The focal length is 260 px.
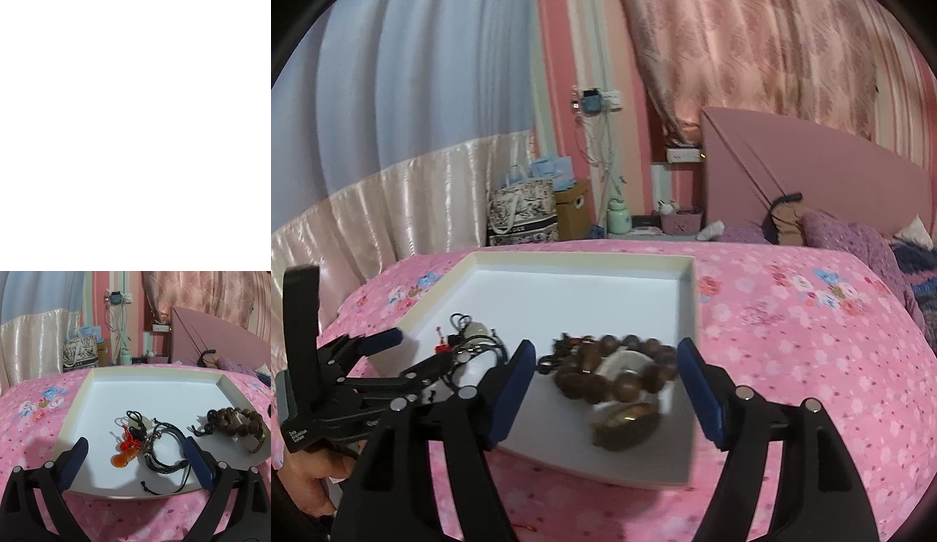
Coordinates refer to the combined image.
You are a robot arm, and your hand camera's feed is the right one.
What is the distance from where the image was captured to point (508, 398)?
78mm

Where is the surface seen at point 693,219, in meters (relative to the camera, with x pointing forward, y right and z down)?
(1.074, 0.397, -0.241)

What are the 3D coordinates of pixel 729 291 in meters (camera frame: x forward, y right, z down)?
(0.266, 0.142, 0.020)

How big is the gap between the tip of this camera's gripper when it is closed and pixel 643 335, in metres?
0.116

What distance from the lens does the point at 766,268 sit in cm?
28.5

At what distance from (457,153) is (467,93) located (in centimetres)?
18.8

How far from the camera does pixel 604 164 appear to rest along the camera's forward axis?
111.8 centimetres

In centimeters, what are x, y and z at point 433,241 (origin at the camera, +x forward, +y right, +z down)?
(63.3, -50.4, -9.5)

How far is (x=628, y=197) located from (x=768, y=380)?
1108 millimetres

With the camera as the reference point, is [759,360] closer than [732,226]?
Yes

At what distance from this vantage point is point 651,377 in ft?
0.514

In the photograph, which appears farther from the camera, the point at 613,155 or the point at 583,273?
the point at 613,155

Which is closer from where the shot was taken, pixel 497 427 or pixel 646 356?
pixel 497 427

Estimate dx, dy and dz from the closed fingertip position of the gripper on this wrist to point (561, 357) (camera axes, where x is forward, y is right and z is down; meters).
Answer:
(0.075, -0.036, 0.033)

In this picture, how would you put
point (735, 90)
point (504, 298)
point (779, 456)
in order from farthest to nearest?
point (735, 90)
point (504, 298)
point (779, 456)

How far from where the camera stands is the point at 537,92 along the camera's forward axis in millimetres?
965

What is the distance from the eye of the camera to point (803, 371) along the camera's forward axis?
159 millimetres

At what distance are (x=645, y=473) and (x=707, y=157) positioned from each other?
106.6cm

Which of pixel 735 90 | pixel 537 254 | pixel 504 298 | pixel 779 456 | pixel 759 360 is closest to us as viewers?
pixel 779 456

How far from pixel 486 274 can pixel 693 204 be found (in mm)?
1037

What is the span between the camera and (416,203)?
21.25 inches

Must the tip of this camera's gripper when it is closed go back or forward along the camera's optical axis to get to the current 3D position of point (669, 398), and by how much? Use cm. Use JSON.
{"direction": "forward", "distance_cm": 4.9}

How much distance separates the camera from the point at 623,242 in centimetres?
37.9

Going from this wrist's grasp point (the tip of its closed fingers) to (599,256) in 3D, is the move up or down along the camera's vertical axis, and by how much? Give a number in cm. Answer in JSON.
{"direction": "up", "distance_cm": 5.8}

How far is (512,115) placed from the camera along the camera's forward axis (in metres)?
0.938

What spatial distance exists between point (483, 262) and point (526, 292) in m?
0.112

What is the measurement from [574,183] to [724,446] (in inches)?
43.33
